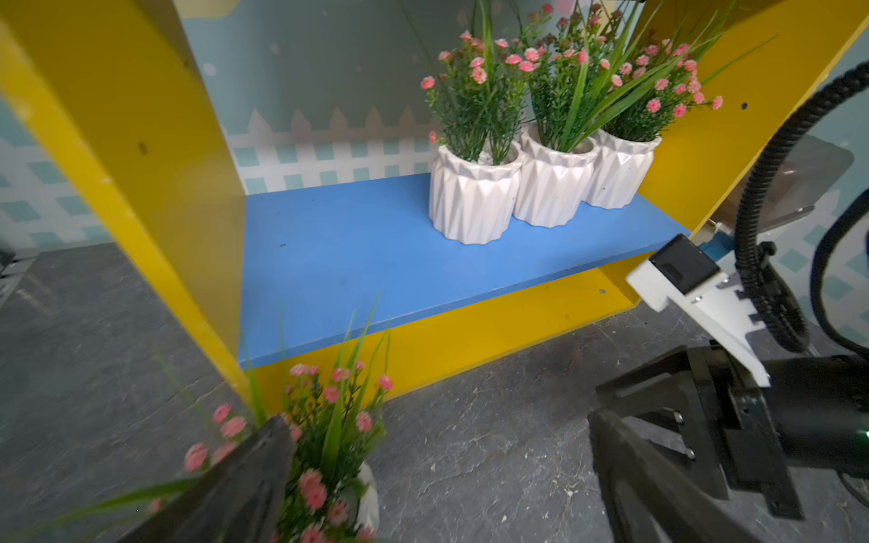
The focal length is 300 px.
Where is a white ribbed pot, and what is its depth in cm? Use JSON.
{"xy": [472, 193], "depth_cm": 27.7}
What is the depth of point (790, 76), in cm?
27.7
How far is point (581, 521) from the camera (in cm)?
28.3
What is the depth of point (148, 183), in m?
0.137
